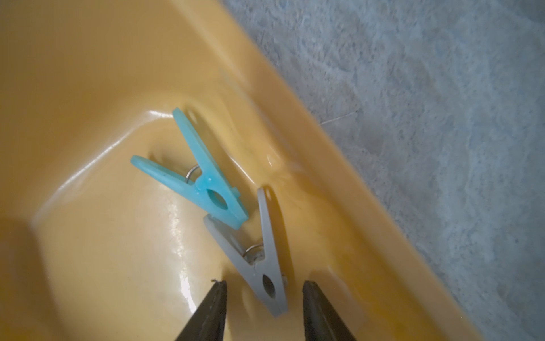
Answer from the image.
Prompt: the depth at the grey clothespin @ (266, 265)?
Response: 9.1 centimeters.

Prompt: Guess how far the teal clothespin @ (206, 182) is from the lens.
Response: 8.6 centimeters.

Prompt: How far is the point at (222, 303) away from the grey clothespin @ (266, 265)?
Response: 2.4 centimeters.

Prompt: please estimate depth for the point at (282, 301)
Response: 9.4 centimeters.

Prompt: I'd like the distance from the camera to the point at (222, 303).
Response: 8.3 centimeters.

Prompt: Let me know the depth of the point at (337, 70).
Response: 10.1 centimeters.

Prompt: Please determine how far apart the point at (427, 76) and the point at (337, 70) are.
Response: 4.9 centimeters.

